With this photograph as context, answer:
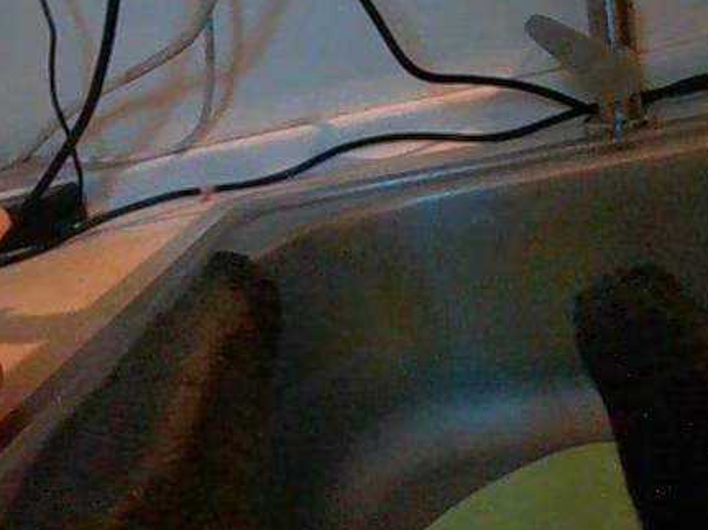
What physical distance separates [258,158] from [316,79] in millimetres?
77

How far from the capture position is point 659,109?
0.413 m

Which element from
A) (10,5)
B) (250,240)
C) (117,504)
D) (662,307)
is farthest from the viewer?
(10,5)

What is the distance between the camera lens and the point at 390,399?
1.425 ft

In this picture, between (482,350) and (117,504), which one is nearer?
(117,504)

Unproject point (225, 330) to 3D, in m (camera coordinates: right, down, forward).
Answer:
(-0.015, 0.008, 0.080)

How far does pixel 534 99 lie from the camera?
17.47 inches

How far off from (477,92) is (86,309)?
29.0cm

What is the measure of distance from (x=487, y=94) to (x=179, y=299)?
0.408 meters

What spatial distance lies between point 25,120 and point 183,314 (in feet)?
1.667

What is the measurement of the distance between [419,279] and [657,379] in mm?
344

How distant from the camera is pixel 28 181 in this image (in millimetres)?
540

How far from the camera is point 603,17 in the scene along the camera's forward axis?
380 millimetres

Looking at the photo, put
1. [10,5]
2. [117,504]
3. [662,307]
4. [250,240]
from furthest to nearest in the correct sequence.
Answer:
[10,5] > [250,240] > [662,307] > [117,504]

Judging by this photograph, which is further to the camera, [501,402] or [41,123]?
[41,123]

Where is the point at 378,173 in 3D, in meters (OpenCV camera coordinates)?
(0.017, -0.063, 0.449)

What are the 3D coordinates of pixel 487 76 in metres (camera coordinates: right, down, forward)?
(0.095, -0.134, 0.458)

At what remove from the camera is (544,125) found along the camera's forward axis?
43.5cm

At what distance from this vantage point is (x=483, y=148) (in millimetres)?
442

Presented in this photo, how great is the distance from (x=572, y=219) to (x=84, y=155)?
378 millimetres

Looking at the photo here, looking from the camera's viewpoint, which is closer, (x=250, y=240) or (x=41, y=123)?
(x=250, y=240)

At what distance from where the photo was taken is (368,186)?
0.436 metres

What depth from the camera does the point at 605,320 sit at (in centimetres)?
9.2
